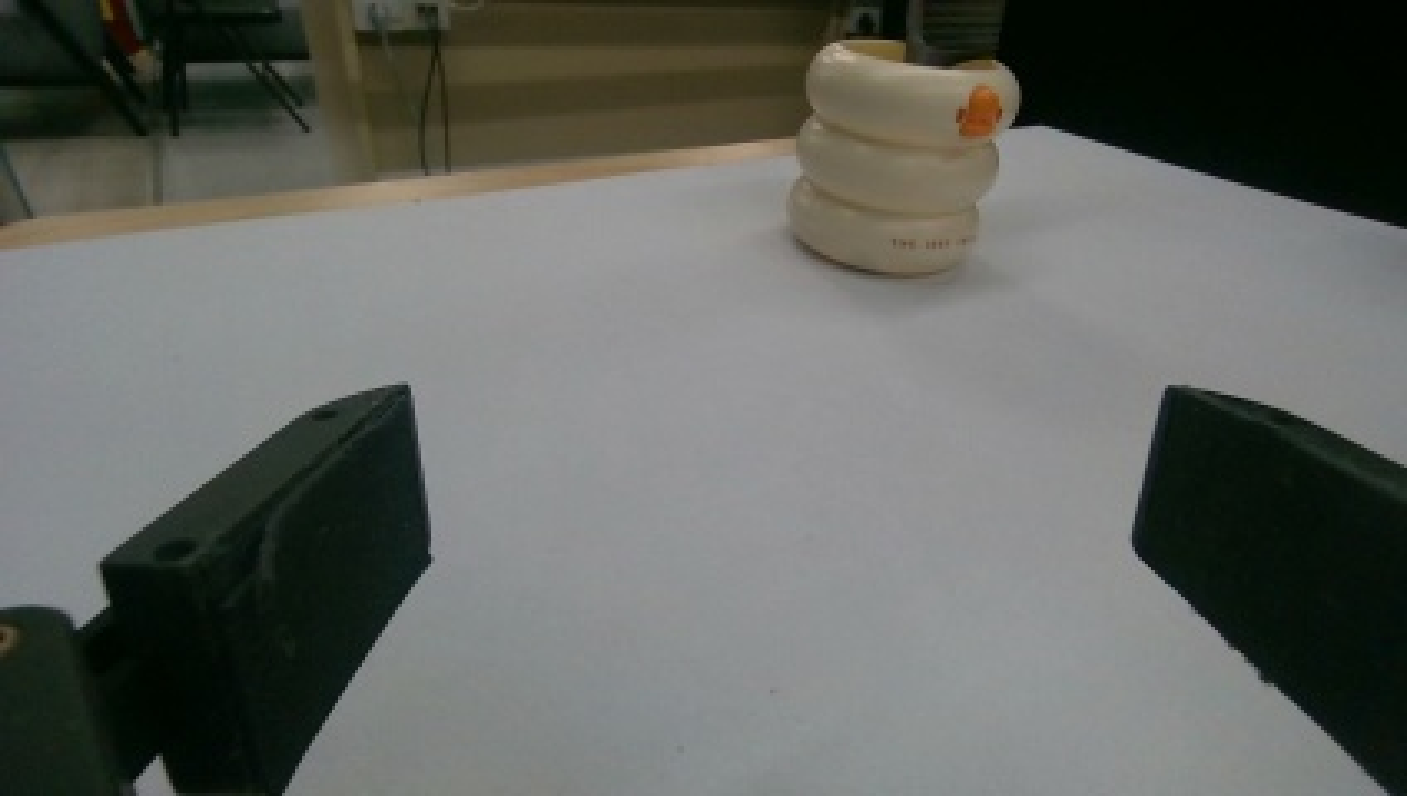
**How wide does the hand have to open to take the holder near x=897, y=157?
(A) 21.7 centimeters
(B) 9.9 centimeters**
(B)

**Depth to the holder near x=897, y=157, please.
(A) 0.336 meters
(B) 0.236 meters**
(A)

